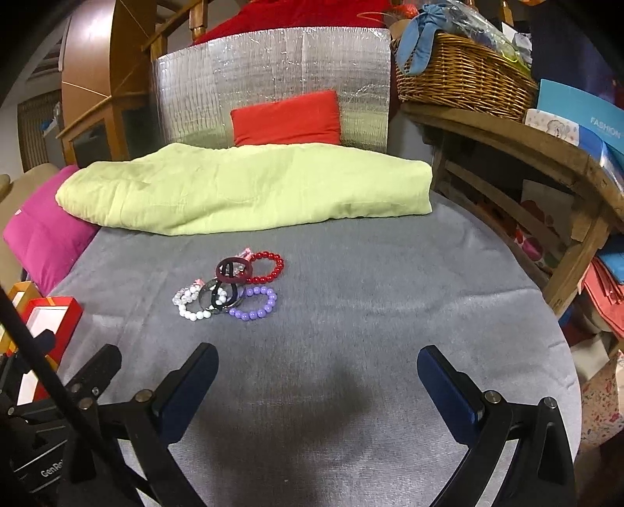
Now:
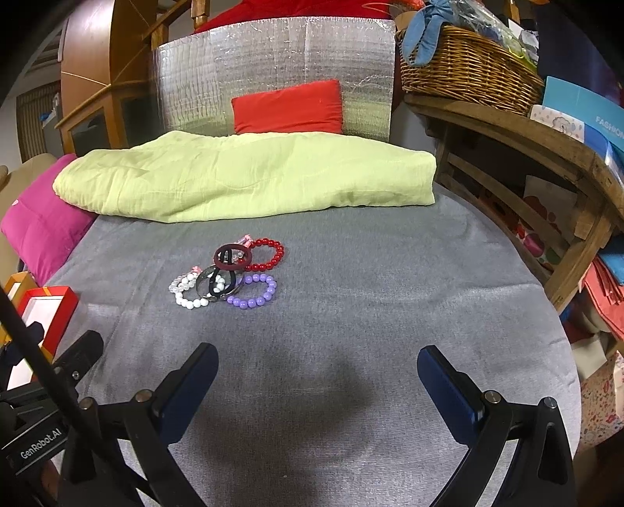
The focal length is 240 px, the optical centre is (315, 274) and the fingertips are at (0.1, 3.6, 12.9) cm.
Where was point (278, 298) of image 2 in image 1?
[278, 309]
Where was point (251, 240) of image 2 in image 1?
[251, 253]
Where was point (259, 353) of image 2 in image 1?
[261, 363]
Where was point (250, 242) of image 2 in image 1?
[250, 255]
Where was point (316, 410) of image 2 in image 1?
[316, 417]
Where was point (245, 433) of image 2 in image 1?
[247, 440]
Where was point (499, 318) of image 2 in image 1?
[497, 324]
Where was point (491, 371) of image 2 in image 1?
[488, 377]
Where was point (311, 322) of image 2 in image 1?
[310, 333]
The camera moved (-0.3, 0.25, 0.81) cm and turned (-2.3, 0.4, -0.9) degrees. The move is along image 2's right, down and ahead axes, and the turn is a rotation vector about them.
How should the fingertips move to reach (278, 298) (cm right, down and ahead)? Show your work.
In image 1: (278, 309)
Lens distortion: small
With the camera's turn undone = (278, 309) rotated by (2.3, -0.4, 0.9) degrees = (276, 299)
Disparity in x = 276 - 278 = -2 px, too small to triangulate
Estimated depth ≈ 26.6 cm
Right of the camera ≈ -4.3 cm
Down from the camera ≈ 2.6 cm
Offset = (right, down, depth) - fingertips = (-4.3, 2.6, 26.6) - (0.1, 3.6, 12.9) = (-4.4, -1.0, 13.7) cm
Between the fingers? no
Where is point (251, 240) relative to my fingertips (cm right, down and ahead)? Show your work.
In image 1: (251, 253)
Lens distortion: small
With the camera's turn undone = (251, 253) rotated by (2.3, -0.4, 0.9) degrees = (249, 242)
Disparity in x = 249 - 251 = -2 px, too small to triangulate
Estimated depth ≈ 32.1 cm
Right of the camera ≈ -8.9 cm
Down from the camera ≈ -4.7 cm
Offset = (right, down, depth) - fingertips = (-8.9, -4.7, 32.1) - (0.1, 3.6, 12.9) = (-9.0, -8.3, 19.2) cm
Between the fingers? no
